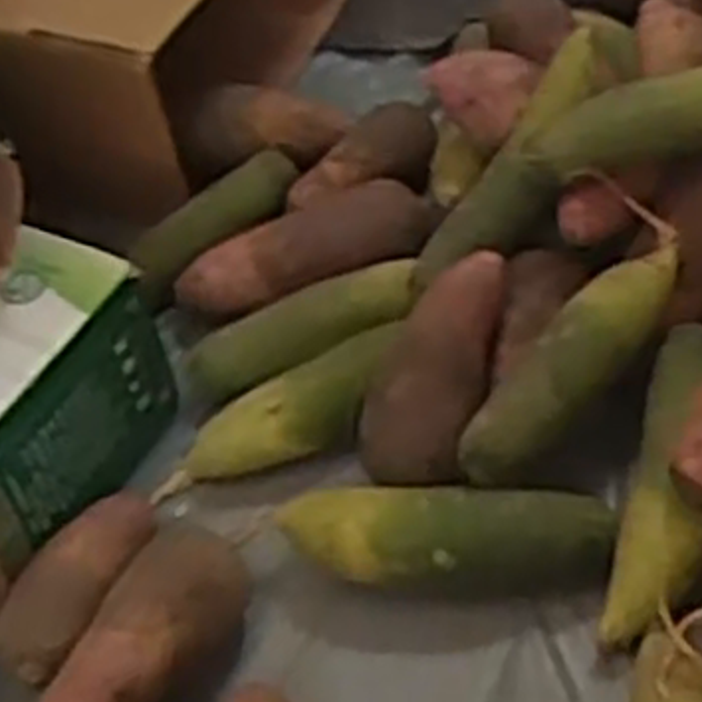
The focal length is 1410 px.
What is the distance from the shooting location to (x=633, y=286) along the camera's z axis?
0.868m

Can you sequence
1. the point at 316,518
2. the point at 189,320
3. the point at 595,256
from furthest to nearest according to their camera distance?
1. the point at 189,320
2. the point at 595,256
3. the point at 316,518

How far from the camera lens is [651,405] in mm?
861

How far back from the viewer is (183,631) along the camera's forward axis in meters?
0.787

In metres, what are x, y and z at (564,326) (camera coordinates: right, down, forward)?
(0.128, -0.015, 0.843)

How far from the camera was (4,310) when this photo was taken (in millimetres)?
867

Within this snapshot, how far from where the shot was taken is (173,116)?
107.9 centimetres

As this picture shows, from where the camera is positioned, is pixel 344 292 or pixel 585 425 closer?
pixel 585 425

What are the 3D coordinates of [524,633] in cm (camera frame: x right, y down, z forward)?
(10.0, 16.3, 81.8)

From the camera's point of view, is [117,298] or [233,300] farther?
[233,300]

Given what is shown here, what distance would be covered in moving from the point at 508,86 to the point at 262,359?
258 mm

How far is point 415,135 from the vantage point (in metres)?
1.091

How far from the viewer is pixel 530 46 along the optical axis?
1.082 m

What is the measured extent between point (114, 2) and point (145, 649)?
1.944ft

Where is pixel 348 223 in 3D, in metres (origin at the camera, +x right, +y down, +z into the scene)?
(-0.002, -0.090, 0.990)

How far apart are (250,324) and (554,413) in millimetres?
238

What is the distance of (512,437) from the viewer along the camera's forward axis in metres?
0.824

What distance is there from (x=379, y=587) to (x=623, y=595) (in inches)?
5.65

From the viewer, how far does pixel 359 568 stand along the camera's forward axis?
82.9 centimetres

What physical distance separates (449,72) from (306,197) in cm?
13.9

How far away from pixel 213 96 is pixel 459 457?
0.388 m

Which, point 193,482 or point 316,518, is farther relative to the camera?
point 193,482

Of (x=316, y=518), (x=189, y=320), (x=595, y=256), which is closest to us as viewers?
(x=316, y=518)
